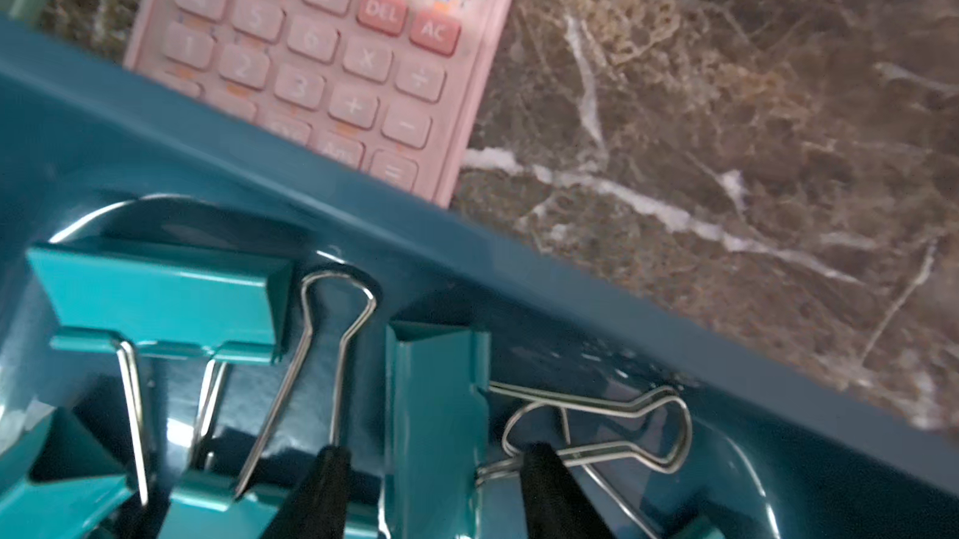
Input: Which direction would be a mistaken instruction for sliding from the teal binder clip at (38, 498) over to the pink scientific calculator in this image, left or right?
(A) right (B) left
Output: B
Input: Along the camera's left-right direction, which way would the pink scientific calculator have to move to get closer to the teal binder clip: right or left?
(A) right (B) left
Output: B
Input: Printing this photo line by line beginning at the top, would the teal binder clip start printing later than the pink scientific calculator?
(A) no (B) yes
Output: B
